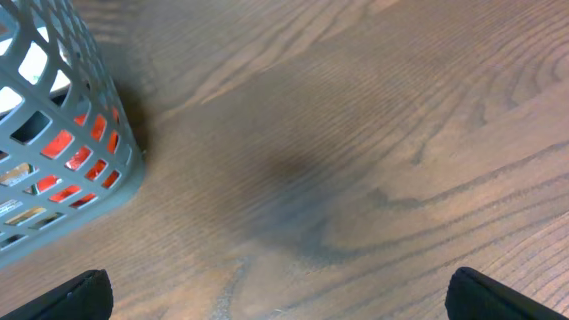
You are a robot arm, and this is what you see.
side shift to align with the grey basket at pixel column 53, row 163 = 15.4 cm to the left
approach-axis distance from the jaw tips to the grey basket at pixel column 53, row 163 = 13.1 cm
